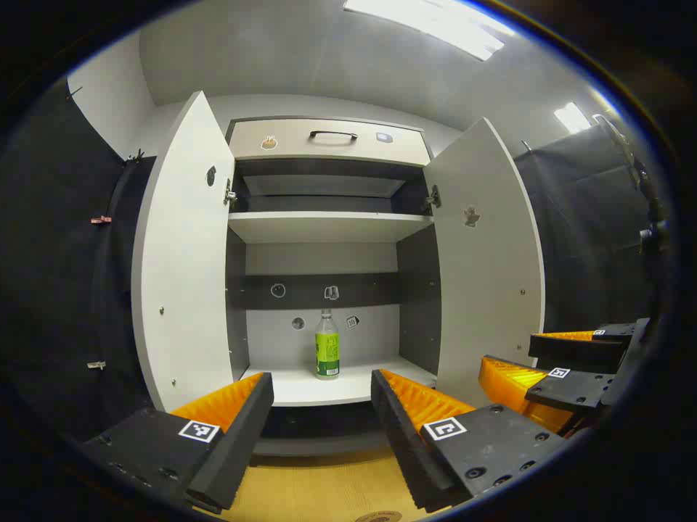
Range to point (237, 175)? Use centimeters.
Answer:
50.3 centimetres.
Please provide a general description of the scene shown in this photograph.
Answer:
A cabinet stands with both of its white doors open, and a bottle with a green label rests on its lower shelf. Above the open compartment is a closed drawer with a dark handle. Black and orange gripper fingers bearing square printed markers are visible in the foreground.
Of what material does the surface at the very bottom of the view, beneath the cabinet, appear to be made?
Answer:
Wood, or a wood-look laminate.
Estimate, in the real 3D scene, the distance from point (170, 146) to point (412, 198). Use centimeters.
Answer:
59.8 centimetres.
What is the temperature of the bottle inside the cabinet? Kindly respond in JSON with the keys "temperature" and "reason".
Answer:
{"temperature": null, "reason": "The temperature of the bottle cannot be determined from a photograph."}
